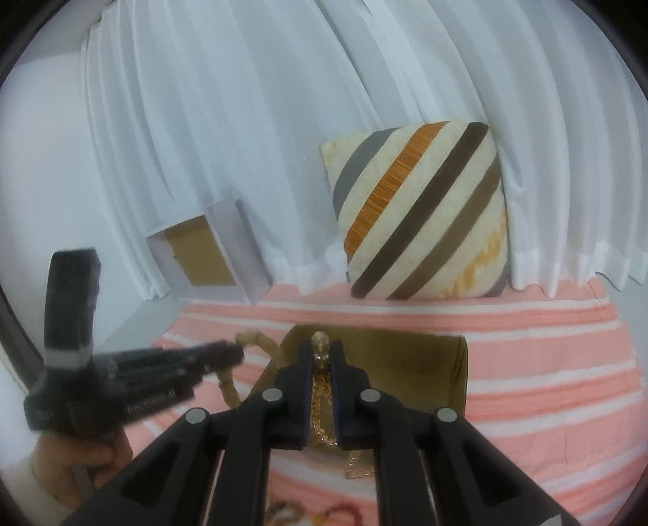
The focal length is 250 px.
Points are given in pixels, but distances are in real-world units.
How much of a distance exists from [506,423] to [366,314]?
0.372m

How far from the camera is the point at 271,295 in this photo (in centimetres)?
71.9

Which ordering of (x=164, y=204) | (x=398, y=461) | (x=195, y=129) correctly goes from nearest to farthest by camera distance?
(x=398, y=461), (x=195, y=129), (x=164, y=204)

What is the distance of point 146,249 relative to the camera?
875 millimetres

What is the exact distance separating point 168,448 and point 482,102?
60.4 centimetres

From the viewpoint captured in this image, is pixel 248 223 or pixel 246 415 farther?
pixel 248 223

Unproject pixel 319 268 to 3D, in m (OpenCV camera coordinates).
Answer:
(0.000, -0.024, 0.643)

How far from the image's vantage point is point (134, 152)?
672mm

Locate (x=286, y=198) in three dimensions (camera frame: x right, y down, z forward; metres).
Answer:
(-0.077, -0.188, 0.563)

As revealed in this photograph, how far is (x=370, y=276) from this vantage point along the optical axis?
551mm

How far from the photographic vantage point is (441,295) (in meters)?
0.493

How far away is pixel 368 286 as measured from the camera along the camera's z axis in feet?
1.861

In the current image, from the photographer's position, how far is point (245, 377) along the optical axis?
472 mm

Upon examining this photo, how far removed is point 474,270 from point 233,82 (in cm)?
71.0

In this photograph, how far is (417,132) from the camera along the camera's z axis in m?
0.409

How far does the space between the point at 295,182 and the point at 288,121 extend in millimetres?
148

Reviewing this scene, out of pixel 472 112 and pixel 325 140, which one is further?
pixel 325 140

